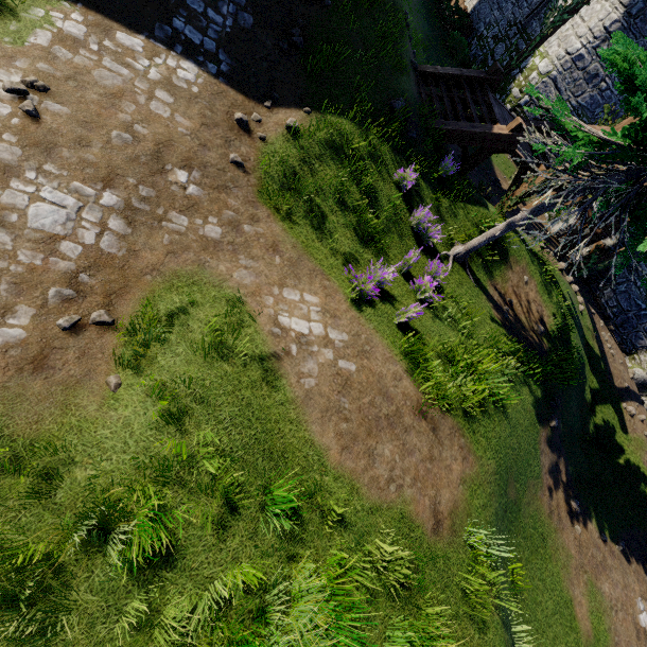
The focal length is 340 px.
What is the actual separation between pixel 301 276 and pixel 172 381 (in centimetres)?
303

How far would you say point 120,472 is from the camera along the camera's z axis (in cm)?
372

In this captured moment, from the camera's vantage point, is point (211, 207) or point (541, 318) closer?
point (211, 207)

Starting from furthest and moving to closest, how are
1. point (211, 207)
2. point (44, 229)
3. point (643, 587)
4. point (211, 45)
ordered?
1. point (643, 587)
2. point (211, 45)
3. point (211, 207)
4. point (44, 229)

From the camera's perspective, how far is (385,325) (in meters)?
6.68

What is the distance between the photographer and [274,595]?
385 cm

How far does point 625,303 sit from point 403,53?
15073mm

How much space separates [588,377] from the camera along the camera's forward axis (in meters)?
12.8

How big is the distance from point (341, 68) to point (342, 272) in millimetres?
5007

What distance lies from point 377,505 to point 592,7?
2511cm

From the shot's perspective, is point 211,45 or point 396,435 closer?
point 396,435

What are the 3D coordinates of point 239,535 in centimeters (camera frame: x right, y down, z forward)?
(-98, 246, 393)

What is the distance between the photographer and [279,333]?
5430 millimetres

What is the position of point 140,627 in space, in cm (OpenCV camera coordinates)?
(-183, 304, 336)

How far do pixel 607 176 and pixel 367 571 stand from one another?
8751 mm

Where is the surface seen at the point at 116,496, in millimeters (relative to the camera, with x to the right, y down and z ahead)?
(-2051, 1714, 3320)

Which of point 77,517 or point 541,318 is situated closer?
point 77,517

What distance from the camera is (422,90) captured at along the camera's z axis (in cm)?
1144

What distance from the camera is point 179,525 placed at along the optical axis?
3739mm

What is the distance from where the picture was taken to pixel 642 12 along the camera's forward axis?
51.0 ft

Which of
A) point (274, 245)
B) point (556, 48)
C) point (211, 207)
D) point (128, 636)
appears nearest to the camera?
point (128, 636)

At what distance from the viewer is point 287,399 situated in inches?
194

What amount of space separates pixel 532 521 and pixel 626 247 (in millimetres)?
6742
